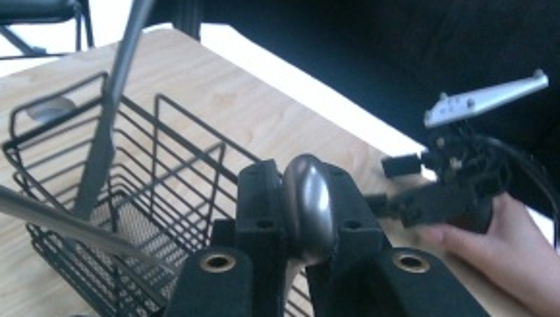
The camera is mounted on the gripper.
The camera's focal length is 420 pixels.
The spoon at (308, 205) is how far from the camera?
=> Its depth is about 8 cm.
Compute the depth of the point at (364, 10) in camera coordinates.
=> Close to 132 cm.
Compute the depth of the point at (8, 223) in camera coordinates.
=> Somewhere near 32 cm.
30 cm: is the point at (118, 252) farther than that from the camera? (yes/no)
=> No.
